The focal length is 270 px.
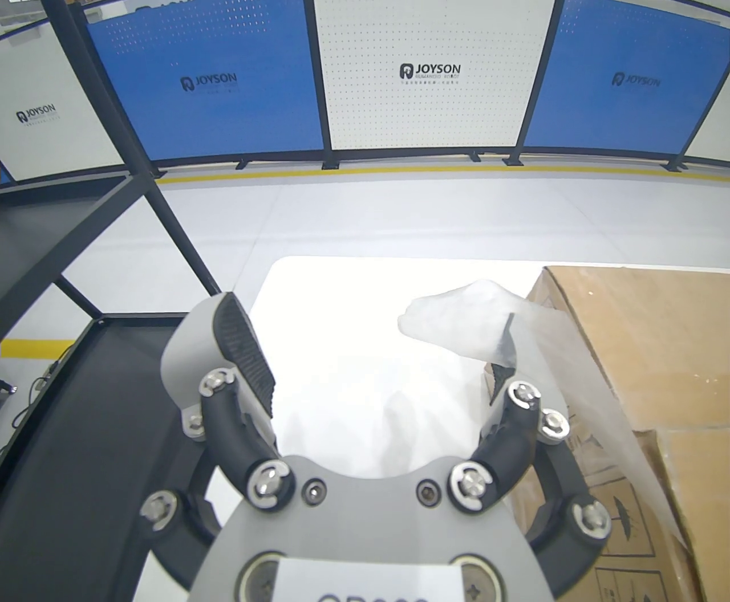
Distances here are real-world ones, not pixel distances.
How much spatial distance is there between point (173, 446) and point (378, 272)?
1.593 ft

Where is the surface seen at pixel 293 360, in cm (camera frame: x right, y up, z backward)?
(-9.8, -7.5, -34.1)

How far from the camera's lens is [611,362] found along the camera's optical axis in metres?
0.145

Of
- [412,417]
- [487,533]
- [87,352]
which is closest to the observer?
[487,533]

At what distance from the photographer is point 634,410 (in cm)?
12.9

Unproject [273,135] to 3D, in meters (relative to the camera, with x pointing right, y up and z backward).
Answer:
(-0.757, 1.265, -2.034)

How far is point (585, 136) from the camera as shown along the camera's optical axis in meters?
2.059

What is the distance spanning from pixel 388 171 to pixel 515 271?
6.390 feet

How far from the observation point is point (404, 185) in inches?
76.94

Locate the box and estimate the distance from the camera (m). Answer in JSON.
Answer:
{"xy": [637, 341], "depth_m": 0.154}

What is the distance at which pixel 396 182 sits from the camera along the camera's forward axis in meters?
1.993

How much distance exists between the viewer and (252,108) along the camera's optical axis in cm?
188.7

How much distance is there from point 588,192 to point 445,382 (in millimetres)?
2283

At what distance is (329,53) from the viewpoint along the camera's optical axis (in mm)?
1674

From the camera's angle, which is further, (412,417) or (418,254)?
(418,254)

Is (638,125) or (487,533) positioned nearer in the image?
(487,533)

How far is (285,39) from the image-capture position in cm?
160.5

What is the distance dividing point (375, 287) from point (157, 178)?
2720 mm
